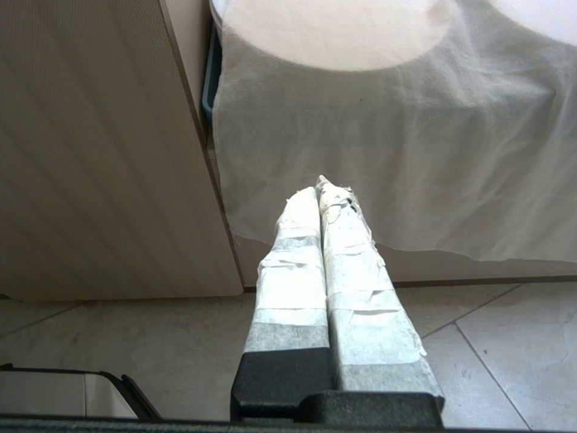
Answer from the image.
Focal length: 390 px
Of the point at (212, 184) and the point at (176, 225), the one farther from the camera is the point at (176, 225).
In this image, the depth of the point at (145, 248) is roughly 52.4 centimeters.
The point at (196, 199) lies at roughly 42.9 centimeters from the camera.
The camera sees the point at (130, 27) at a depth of 25.5 centimeters.
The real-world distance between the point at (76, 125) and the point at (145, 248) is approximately 23.2 centimeters.
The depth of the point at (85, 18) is 24.6 centimeters.
